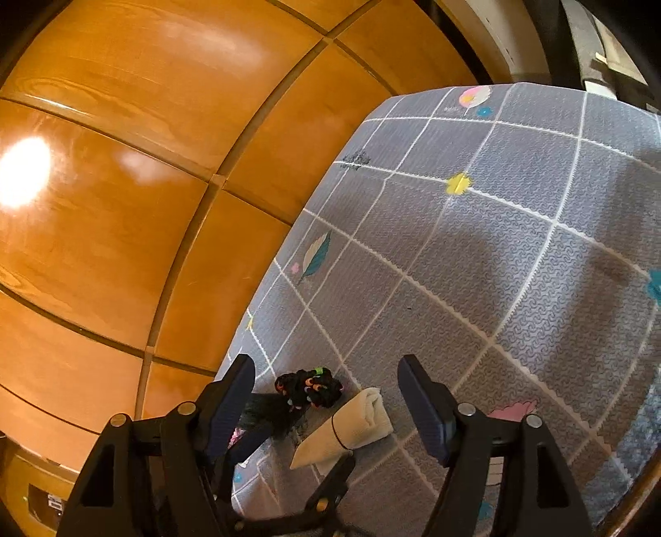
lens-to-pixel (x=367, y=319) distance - 24.5 centimetres.
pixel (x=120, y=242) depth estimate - 33.9 centimetres.
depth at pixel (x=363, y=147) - 36.7 centimetres.
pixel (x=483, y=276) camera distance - 16.7 centimetres.
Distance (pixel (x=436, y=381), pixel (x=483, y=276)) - 8.7 centimetres.
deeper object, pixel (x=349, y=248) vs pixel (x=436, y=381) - Pixel (x=349, y=248).
